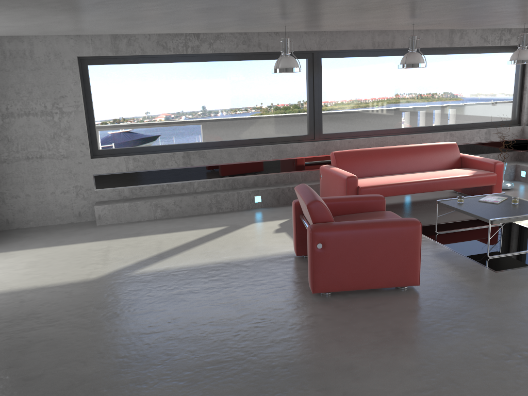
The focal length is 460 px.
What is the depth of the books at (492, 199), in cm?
569.6
